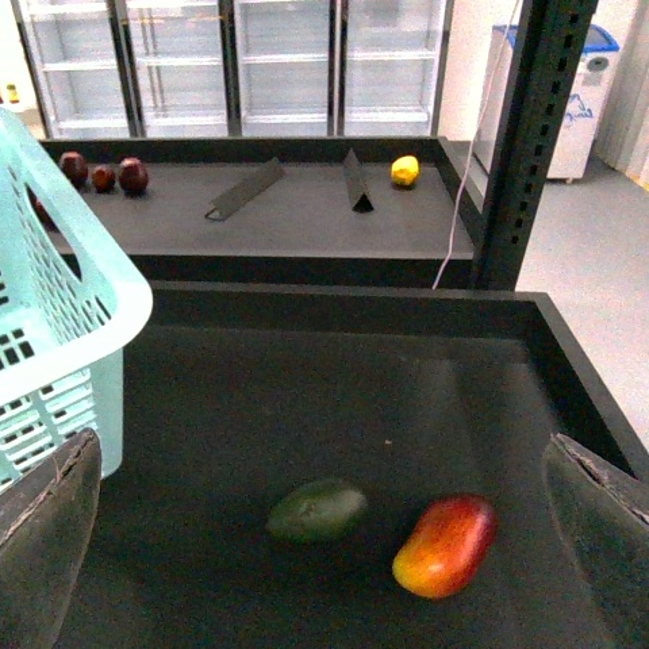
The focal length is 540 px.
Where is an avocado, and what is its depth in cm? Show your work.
Pixel: (317, 511)
Edges: (269, 515), (366, 505)
Span in pixels = √((366 − 269)² + (515 − 505)²) = 98 px
Physical span ≈ 9.3 cm
Depth = focal length × physical span / span in pixels = 540 × 9.3 / 98 = 51.2 cm
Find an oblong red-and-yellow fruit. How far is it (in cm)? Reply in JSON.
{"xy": [445, 544], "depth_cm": 46.6}
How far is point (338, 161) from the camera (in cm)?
147.6
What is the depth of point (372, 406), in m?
0.687
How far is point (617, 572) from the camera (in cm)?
8.1
